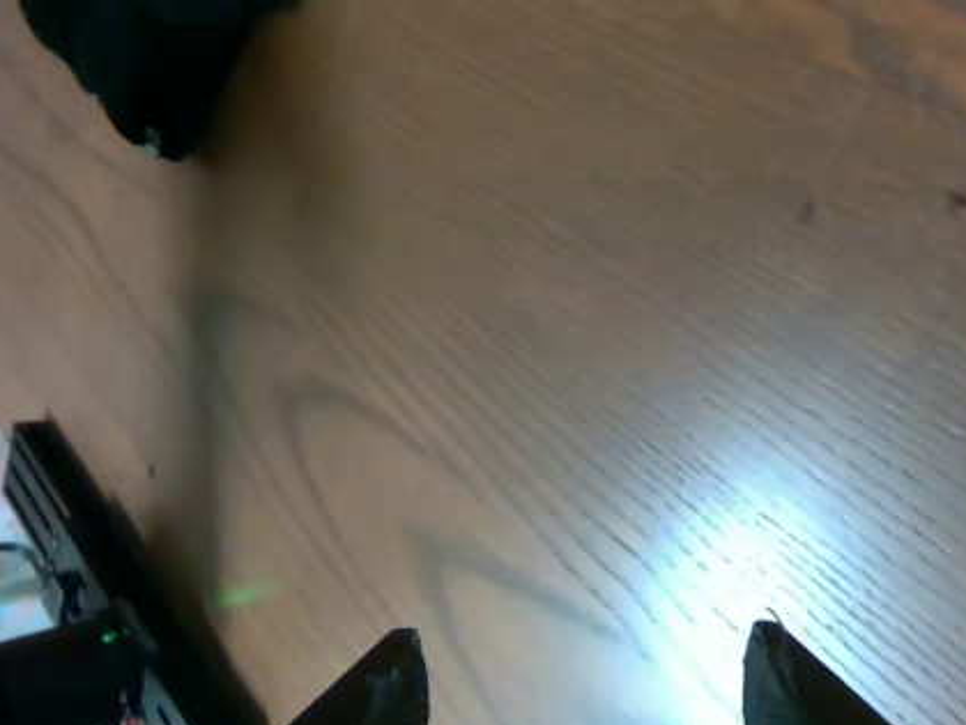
the black T-shirt at x=150, y=56 lateral position vs fingertips: Left: 19.5 cm.
Wrist image vertical direction from the tool axis for the black T-shirt at x=150, y=56: Up.
the black T-shirt at x=150, y=56 forward distance from tips along the tool axis: 29.5 cm.
